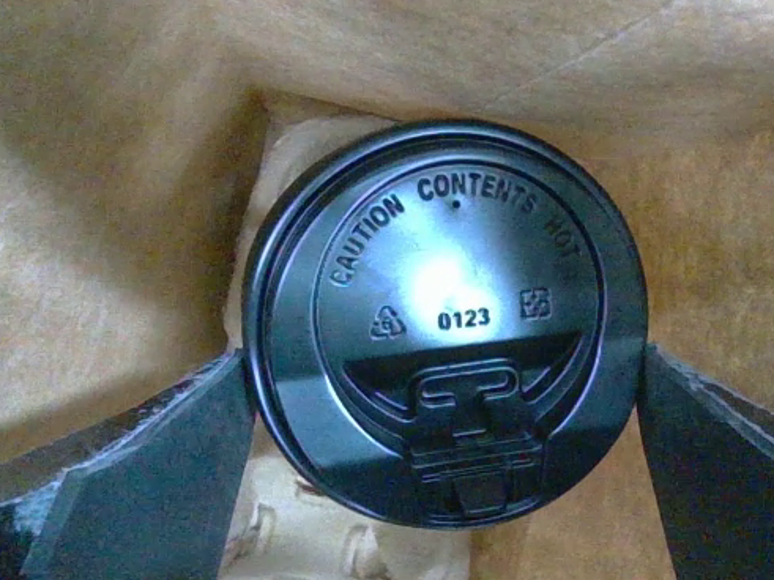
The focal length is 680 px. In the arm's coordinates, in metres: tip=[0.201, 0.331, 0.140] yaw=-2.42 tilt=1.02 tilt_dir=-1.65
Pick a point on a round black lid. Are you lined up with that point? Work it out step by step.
Round black lid: at (443, 303)
Going straight down, the gripper lands at: (445, 365)
Error right in the picture ≈ -0.012 m
Error up in the picture ≈ 0.018 m
Picture right, in the arm's axes = (cos(yaw), sin(yaw)) = (cos(-2.42), sin(-2.42)) = (-0.751, -0.661)
Picture up, in the arm's axes = (-sin(yaw), cos(yaw)) = (0.661, -0.751)
Move = error right × picture right + error up × picture up = -0.012 × (-0.751, -0.661) + 0.018 × (0.661, -0.751) = (0.021, -0.006) m
Goal = tip + move = (0.201, 0.331) + (0.021, -0.006) = (0.222, 0.325) m
Length of the move = √(0.021² + (-0.006)²) = 0.022 m
Lined up (within 0.02 m)? 0.022 ≥ 0.02, so no
